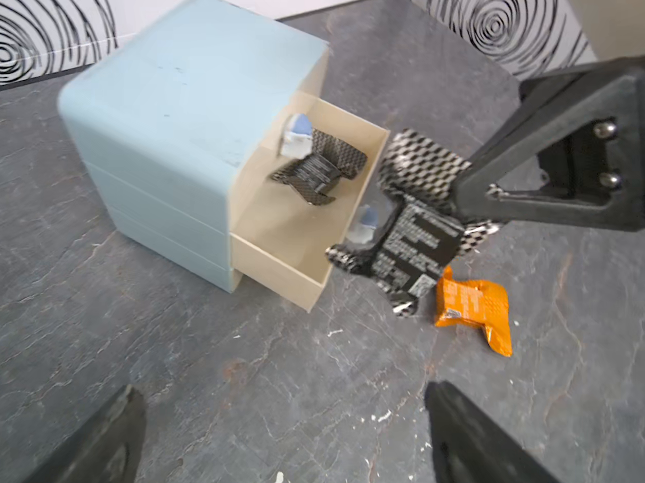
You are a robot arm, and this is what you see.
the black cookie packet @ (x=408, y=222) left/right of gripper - Right.
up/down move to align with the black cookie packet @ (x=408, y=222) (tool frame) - Up: 0.4 cm.
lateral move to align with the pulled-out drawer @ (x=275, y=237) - Left: 0.7 cm.
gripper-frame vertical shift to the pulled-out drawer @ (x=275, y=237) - Down: 7.3 cm.
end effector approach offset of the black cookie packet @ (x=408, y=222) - 8.4 cm.
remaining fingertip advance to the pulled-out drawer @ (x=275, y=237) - 19.2 cm.
